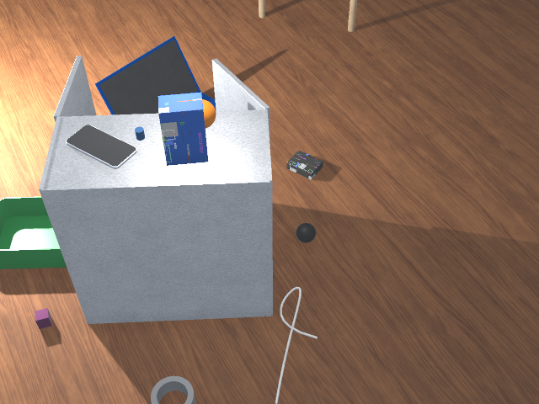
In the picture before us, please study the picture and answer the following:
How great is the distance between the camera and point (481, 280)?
1.990m

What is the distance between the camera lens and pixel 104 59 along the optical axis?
8.946ft

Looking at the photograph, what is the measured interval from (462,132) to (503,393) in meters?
0.989

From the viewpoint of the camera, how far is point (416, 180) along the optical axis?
2.264 m

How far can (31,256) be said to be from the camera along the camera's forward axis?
6.527 feet

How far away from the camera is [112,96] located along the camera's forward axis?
2.334 m

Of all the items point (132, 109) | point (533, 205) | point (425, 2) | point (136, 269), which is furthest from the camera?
point (425, 2)

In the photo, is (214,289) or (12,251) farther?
(12,251)

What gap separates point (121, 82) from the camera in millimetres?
2353

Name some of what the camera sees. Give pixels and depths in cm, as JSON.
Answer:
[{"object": "box", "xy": [305, 164], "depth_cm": 227.8}]

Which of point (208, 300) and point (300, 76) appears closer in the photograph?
point (208, 300)

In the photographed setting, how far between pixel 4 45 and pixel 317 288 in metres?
1.698

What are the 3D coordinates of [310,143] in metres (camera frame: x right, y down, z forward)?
(0.140, -0.201, 2.388)

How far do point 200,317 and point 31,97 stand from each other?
1.189 metres

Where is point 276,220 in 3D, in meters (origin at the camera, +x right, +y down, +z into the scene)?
(0.022, 0.058, 2.149)

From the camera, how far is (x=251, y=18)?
9.574ft

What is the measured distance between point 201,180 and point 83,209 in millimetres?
277

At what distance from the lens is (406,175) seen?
7.480 ft
